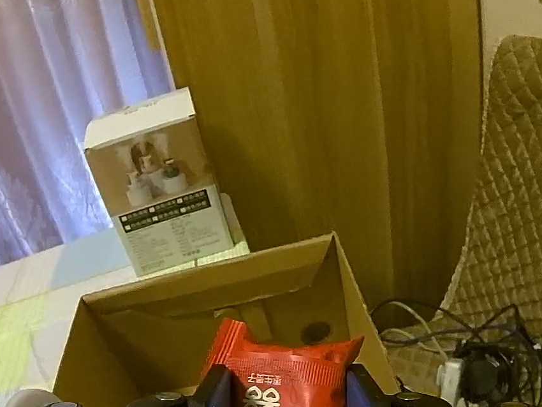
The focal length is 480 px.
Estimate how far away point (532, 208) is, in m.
0.627
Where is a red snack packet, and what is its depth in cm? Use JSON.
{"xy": [287, 392], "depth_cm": 13.3}
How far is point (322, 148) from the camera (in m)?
0.740
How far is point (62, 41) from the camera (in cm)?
122.3
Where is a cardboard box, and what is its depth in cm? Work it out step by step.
Location: (148, 164)
Endpoints: (103, 201), (210, 167)
Span in pixels = sqrt((210 - 103)^2 + (201 - 167)^2) = 112 px
Physical span ≈ 13.1 cm
Distance from the camera = focal length * physical span / span in pixels = 480 * 13.1 / 112 = 56.1 cm
